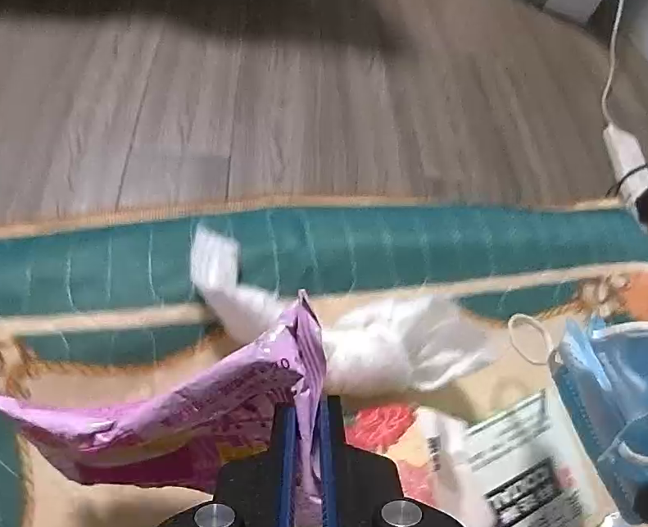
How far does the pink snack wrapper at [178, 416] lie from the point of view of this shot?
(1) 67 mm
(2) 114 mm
(2)
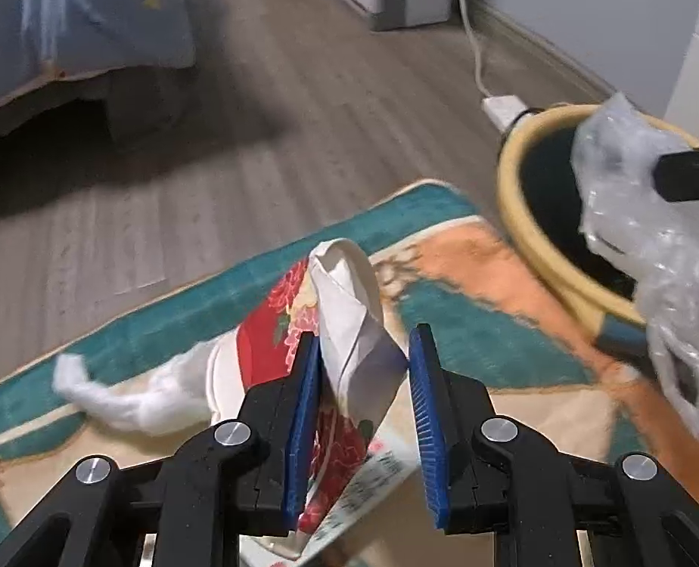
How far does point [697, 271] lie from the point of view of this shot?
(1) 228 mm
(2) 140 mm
(2)
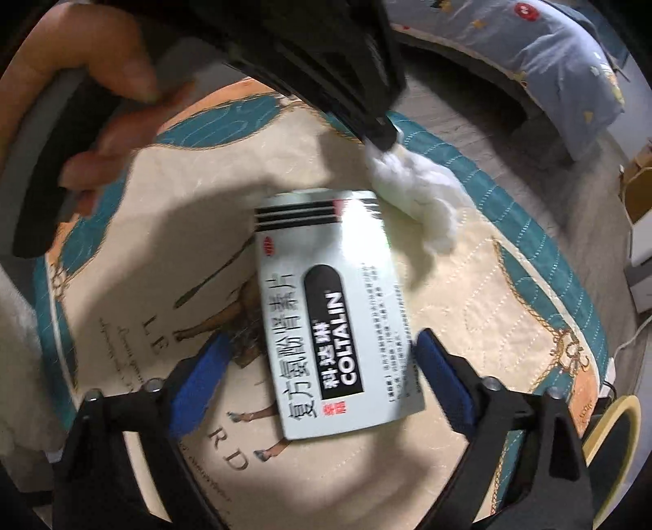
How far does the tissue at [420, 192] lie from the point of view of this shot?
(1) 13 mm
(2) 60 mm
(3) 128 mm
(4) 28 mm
(3)
